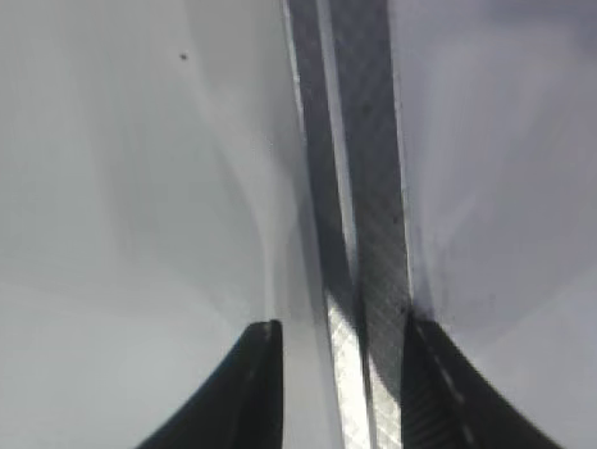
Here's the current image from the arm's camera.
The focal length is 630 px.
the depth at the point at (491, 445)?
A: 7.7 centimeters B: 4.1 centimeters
A
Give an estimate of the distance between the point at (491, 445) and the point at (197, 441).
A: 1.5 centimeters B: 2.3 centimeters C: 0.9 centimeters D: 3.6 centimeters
D
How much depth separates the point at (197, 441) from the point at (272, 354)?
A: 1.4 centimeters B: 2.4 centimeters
B
